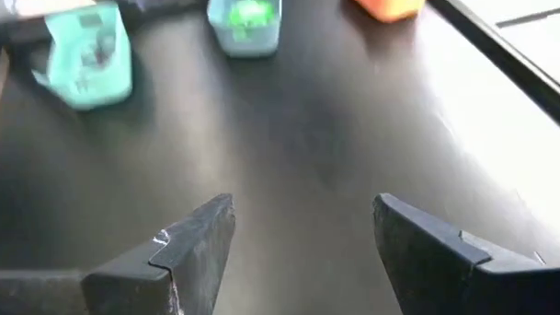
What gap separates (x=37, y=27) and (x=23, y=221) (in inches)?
14.09

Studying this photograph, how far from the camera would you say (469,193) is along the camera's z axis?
0.323 meters

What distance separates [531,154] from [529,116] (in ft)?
0.199

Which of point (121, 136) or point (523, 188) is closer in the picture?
point (523, 188)

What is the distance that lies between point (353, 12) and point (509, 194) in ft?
1.206

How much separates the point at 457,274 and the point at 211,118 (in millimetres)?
366

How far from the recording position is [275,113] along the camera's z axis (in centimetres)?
39.6

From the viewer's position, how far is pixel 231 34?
16.57 inches

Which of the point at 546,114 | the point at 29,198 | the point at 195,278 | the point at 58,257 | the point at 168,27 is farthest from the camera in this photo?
the point at 168,27

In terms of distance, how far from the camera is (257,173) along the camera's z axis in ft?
1.140

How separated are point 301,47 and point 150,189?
302mm

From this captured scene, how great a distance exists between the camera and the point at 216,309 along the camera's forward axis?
27.2 centimetres

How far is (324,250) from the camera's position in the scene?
0.297 meters

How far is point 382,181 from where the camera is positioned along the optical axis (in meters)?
0.336

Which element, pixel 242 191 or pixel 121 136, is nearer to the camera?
pixel 242 191

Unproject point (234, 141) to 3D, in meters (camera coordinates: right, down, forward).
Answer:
(-0.057, -0.020, 0.374)

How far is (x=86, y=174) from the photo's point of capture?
0.359 m

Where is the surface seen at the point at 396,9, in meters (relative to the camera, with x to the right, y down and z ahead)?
(0.187, -0.237, 0.478)

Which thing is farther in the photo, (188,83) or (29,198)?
(188,83)

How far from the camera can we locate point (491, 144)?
1.170ft

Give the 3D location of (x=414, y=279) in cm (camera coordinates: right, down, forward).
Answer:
(3.6, 3.2, 7.9)

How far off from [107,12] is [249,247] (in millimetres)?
412

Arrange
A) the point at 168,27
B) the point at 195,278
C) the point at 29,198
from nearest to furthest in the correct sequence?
the point at 195,278 < the point at 29,198 < the point at 168,27
